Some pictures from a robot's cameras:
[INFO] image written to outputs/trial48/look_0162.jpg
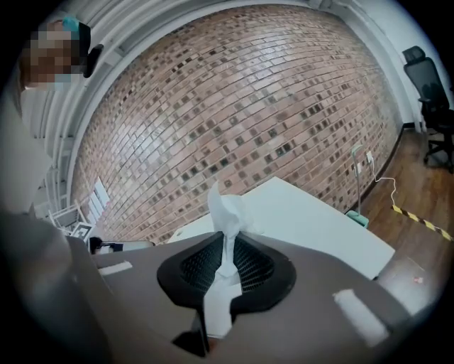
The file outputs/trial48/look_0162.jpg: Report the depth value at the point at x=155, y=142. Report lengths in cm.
59.8 centimetres
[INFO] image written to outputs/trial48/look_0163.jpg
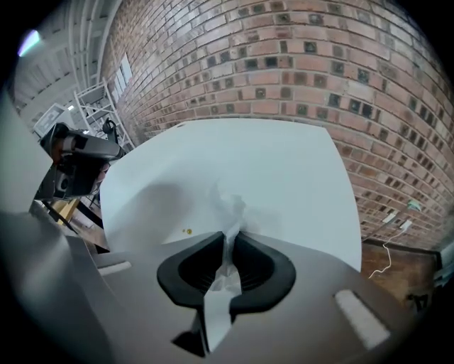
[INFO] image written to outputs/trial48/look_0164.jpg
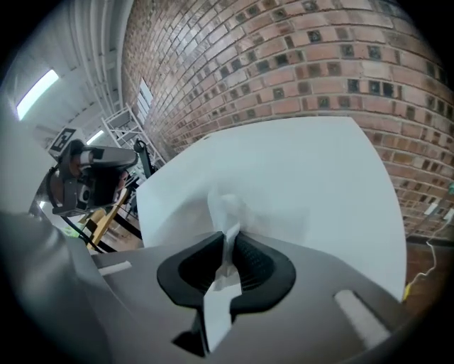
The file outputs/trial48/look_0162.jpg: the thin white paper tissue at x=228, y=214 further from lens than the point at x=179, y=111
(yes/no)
no
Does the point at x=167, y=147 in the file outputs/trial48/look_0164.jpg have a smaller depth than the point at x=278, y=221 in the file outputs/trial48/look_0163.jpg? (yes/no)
no
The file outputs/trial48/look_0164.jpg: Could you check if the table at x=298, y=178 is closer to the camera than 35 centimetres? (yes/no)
yes
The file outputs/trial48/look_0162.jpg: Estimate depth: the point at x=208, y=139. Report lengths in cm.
57.9 centimetres
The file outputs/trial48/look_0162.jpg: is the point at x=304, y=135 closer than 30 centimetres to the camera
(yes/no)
no
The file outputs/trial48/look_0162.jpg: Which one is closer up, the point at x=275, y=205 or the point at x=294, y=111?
the point at x=275, y=205
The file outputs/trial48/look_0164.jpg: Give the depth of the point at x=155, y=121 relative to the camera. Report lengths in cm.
115.4 centimetres
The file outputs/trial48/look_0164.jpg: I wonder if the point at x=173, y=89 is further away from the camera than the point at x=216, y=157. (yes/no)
yes
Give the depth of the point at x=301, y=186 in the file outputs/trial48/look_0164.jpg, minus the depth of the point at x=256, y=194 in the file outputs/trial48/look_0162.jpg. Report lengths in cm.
-39.4 centimetres
